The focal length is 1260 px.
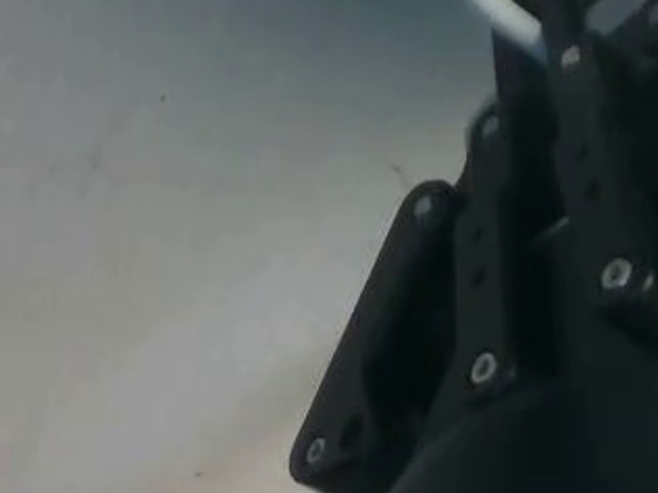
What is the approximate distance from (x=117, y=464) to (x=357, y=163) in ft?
0.558

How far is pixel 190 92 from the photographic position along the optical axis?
52.5cm

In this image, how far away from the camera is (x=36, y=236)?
0.529 meters

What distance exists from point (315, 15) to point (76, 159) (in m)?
0.115

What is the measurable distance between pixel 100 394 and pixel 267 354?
0.241 feet

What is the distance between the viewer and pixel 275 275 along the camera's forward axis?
0.558 metres

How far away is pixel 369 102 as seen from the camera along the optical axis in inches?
21.37

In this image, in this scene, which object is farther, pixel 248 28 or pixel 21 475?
pixel 21 475

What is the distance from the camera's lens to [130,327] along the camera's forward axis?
0.551 meters

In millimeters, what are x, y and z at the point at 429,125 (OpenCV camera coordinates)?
(44, -53, 552)

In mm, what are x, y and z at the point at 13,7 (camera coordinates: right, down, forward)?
(-123, -93, 499)

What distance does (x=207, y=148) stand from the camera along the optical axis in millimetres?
534

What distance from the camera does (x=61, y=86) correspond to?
51.3 centimetres

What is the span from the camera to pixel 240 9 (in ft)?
1.700

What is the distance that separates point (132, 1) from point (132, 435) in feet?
0.625

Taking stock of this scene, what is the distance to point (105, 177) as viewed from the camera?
52.8 centimetres

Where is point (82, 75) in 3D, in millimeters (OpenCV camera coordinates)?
(-99, -69, 513)

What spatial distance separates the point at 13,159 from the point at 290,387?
0.159 meters

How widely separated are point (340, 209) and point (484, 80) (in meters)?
0.085
